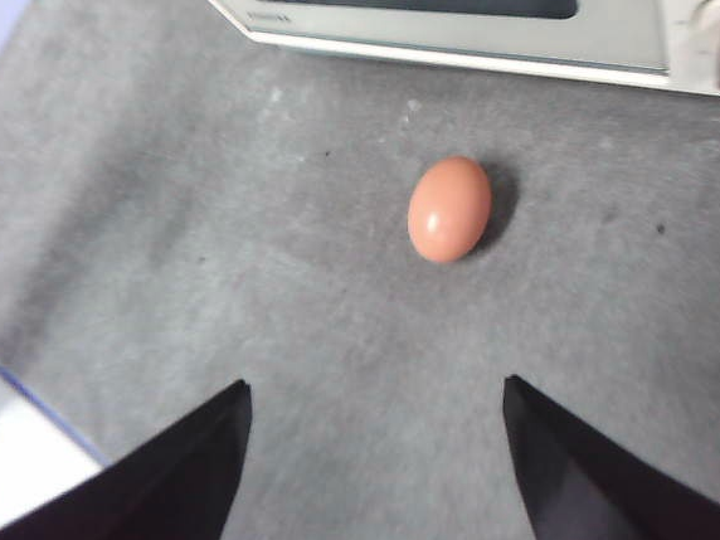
I need the width of the egg. Tell me briefly.
=> About 4.3 cm across.
What's the distance from my viewpoint to the egg? Answer in a sentence.
=> It's 29.3 cm away.
